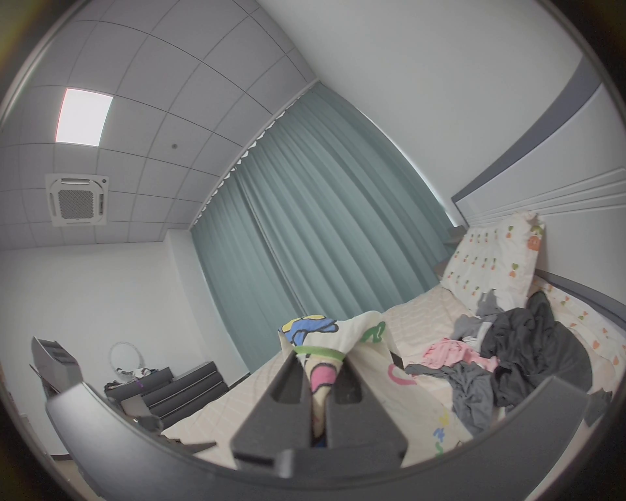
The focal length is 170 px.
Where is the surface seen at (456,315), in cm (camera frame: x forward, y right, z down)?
(55.4, 61.3, 27.5)

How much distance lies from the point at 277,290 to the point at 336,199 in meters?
1.23

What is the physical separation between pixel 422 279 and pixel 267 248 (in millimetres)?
1686

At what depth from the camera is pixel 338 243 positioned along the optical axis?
161.9cm

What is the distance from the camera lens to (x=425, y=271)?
1291mm

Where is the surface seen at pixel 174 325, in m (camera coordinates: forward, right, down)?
(2.110, -2.213, 1.193)

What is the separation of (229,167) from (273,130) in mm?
888

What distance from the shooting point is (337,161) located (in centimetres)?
157.5

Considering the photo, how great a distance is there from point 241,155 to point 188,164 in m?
0.75

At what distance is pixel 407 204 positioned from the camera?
134.0 cm

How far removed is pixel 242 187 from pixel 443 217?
238.2 centimetres

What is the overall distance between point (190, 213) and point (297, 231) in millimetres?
2219

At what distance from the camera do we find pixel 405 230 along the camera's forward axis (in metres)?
1.35

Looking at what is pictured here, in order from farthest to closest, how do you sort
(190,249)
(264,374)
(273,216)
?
1. (190,249)
2. (273,216)
3. (264,374)

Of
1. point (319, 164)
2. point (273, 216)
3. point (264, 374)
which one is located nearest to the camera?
point (264, 374)

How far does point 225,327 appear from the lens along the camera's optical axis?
250.3 cm

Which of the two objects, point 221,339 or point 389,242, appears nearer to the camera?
point 389,242

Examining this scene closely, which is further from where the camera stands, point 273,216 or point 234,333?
point 234,333

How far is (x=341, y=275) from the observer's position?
63.86 inches

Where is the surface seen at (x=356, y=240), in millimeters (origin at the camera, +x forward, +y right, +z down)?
(1544, 411, -99)

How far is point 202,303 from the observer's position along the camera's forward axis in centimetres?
241.8

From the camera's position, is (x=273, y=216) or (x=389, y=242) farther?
(x=273, y=216)

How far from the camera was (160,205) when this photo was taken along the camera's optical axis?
79.57 inches
